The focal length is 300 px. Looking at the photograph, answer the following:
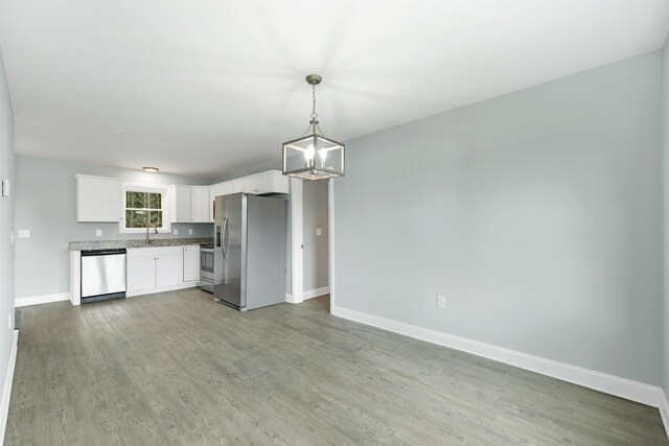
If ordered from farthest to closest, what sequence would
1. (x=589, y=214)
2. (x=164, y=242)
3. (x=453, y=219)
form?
(x=164, y=242) → (x=453, y=219) → (x=589, y=214)

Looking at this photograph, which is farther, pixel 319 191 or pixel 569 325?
pixel 319 191

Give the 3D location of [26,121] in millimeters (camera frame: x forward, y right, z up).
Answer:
(3348, -3452, 1137)

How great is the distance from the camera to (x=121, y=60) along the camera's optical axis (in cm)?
215

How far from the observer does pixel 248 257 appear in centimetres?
454

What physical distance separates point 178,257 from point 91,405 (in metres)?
4.06

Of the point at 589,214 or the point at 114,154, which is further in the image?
the point at 114,154

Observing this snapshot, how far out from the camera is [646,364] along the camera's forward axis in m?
2.12

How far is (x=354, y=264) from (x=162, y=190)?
4.80 metres

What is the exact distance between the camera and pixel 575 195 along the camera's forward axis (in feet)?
7.84

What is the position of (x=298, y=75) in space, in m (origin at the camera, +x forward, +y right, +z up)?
(2.41, -0.29, 1.19)

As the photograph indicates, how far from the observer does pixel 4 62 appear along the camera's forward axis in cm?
216

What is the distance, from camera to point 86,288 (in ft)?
16.0

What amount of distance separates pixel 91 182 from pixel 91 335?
3.07 meters

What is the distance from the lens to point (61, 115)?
3158mm

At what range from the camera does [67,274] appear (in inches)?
204

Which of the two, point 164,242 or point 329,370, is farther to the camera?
point 164,242

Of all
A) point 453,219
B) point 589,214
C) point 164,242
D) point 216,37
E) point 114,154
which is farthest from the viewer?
point 164,242

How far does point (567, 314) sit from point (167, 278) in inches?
240

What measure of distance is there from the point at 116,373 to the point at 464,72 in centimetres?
385

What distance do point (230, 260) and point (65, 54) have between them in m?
3.18

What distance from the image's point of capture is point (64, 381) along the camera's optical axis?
2441mm

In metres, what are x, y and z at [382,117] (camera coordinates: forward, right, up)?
(3.30, 0.53, 1.17)
